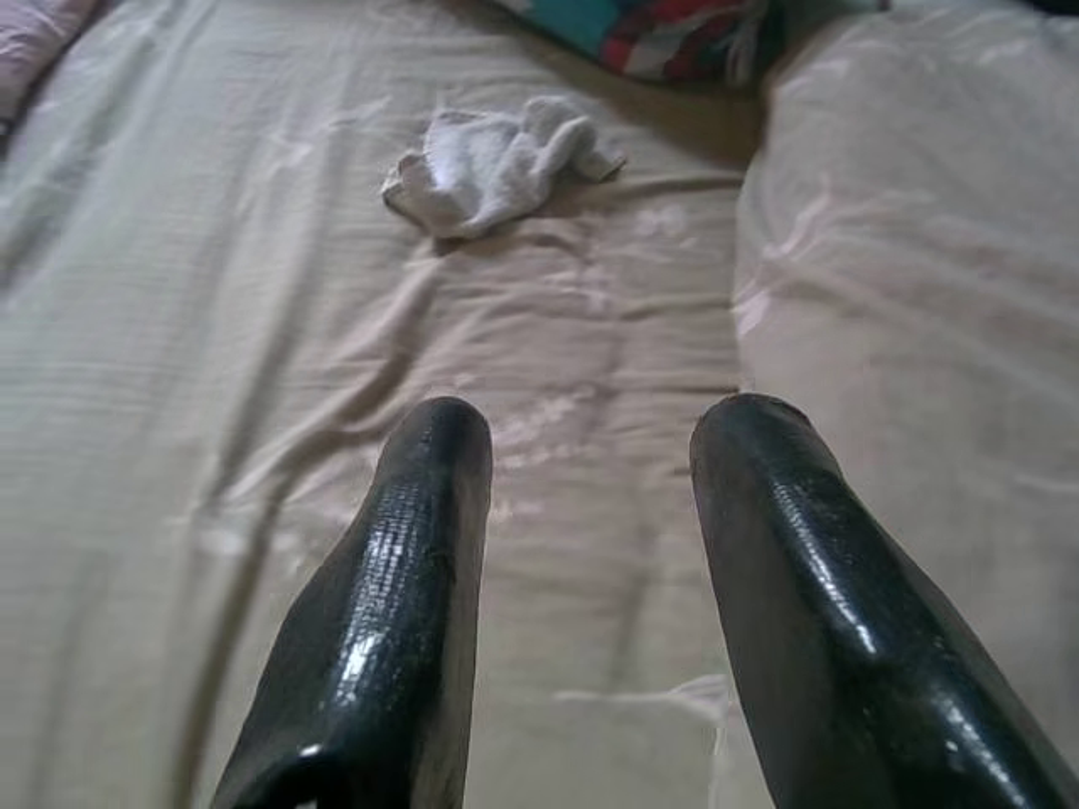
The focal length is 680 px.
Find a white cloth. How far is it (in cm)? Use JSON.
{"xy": [484, 169], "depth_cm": 56.6}
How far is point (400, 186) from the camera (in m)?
0.561
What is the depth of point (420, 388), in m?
0.455
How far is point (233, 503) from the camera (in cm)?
39.5
